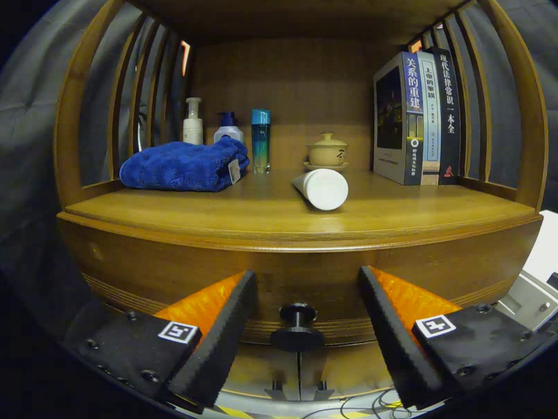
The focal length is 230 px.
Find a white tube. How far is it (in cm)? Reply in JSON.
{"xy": [322, 188], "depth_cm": 20.0}
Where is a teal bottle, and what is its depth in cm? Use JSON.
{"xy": [261, 139], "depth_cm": 48.2}
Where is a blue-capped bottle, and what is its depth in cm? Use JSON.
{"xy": [228, 127], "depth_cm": 46.8}
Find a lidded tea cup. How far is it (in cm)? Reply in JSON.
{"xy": [327, 150], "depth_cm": 44.7}
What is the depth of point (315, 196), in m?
0.200
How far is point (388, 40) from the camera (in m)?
0.452
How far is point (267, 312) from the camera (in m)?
0.153
